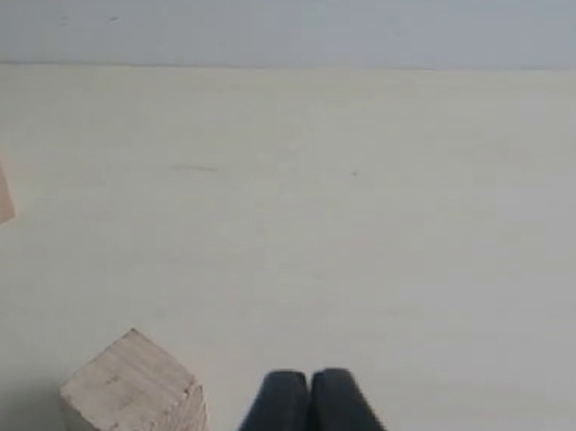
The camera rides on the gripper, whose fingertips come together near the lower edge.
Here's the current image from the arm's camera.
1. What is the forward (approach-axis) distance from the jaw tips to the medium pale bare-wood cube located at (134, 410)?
7.7 inches.
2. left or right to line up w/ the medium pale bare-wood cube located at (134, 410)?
Left.
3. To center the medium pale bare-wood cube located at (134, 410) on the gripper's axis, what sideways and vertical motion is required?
3.0 inches left / 5.2 inches down.
